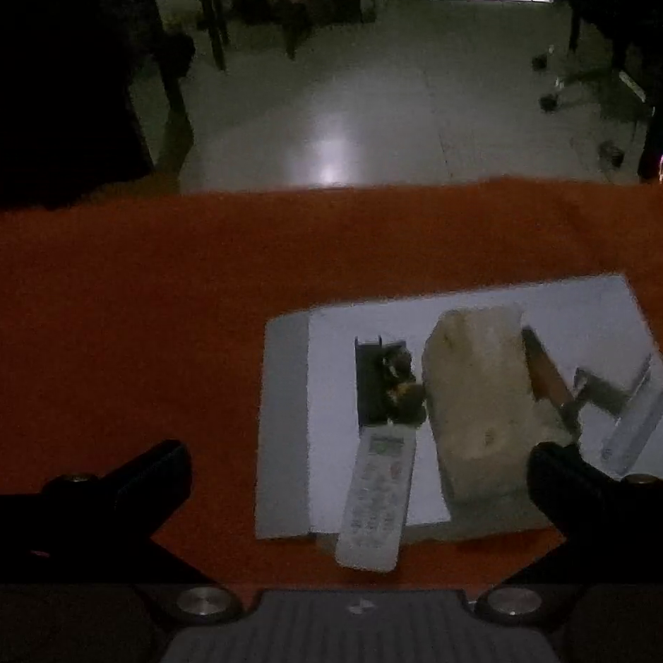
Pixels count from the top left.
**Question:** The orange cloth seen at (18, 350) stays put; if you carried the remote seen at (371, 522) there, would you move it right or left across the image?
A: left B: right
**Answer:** A: left

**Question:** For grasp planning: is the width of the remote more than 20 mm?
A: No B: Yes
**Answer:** B: Yes

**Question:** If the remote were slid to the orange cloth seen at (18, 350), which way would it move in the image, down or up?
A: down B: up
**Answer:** B: up

